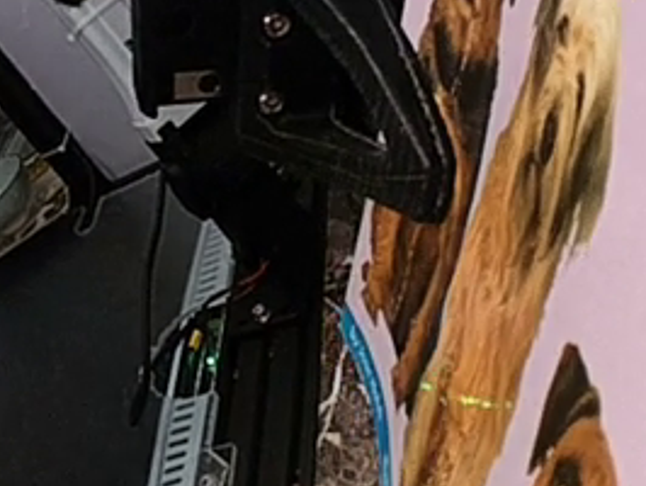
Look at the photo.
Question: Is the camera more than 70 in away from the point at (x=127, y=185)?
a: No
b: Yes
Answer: a

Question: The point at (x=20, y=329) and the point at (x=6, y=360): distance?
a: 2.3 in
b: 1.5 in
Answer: b

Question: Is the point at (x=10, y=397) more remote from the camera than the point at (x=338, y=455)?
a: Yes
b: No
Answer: a

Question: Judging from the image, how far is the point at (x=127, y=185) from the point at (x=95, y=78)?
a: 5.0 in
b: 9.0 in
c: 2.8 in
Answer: a

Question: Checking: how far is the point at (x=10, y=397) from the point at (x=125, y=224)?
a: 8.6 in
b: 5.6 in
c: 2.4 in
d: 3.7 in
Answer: a

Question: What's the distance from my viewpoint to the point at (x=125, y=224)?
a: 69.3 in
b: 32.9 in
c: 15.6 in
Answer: b

